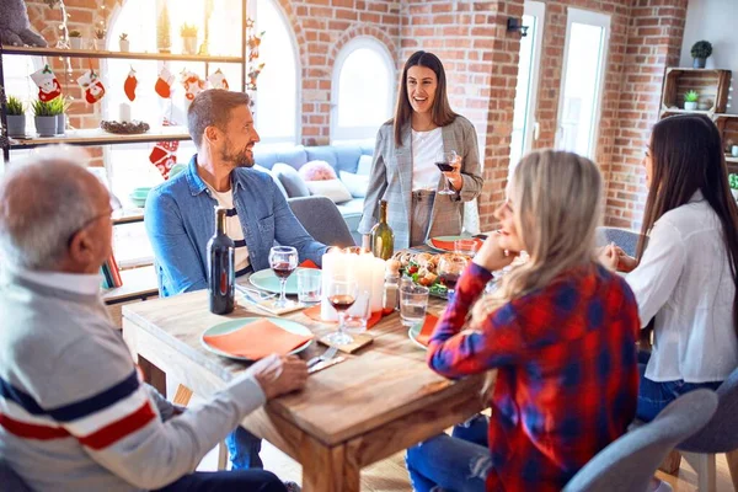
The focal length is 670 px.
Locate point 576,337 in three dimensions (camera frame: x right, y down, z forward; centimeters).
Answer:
(37, 16, 120)

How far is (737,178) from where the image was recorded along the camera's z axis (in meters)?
5.87

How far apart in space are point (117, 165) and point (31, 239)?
356cm

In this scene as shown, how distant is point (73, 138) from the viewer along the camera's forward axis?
3.29 m

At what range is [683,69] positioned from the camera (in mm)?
6195

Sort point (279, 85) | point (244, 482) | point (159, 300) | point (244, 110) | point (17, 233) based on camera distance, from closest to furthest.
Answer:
point (17, 233)
point (244, 482)
point (159, 300)
point (244, 110)
point (279, 85)

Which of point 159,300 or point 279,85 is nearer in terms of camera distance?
point 159,300

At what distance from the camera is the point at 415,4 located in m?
5.46

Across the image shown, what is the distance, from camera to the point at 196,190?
2.21m

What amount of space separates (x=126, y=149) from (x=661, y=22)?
5069mm

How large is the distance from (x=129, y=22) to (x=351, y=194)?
1915mm

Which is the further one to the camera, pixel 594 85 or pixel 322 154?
pixel 594 85

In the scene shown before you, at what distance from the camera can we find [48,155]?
113 centimetres

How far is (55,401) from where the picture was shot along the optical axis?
1.02 metres

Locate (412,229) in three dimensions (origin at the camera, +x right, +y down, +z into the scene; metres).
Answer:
(0.20, -0.08, 3.04)

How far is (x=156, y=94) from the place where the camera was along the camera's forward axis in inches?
164

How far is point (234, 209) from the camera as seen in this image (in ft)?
7.55

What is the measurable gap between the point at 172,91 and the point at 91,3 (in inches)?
25.8

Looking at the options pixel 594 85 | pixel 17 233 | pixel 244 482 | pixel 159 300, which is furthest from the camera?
pixel 594 85

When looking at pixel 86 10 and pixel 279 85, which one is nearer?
pixel 86 10

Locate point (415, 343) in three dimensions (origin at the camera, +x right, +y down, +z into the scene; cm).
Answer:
(11, 23, 158)

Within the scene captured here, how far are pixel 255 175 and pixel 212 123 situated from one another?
0.79ft

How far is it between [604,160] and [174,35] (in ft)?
14.5
